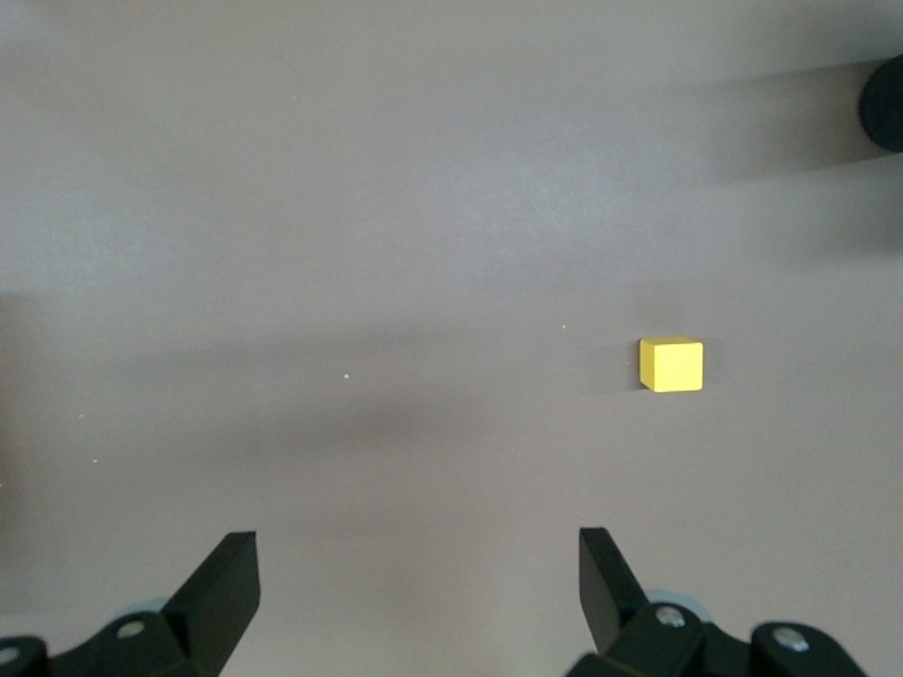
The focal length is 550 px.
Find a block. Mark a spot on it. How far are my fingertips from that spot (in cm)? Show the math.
Where the fingertips would meet: pixel (418, 539), depth ≈ 16.4 cm
Block: pixel (672, 363), depth ≈ 55.5 cm
Ahead = object depth - fingertip depth = 55.5 - 16.4 = 39.1 cm
Right of the fingertips ≈ 23.2 cm
Down from the fingertips ≈ -3.7 cm
Total distance = sqrt(ahead^2 + right^2 + down^2) = sqrt(39.1^2 + 23.2^2 + (-3.7)^2) = 45.6 cm
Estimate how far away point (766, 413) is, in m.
0.610
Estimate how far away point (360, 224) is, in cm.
58.7
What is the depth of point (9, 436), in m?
0.628
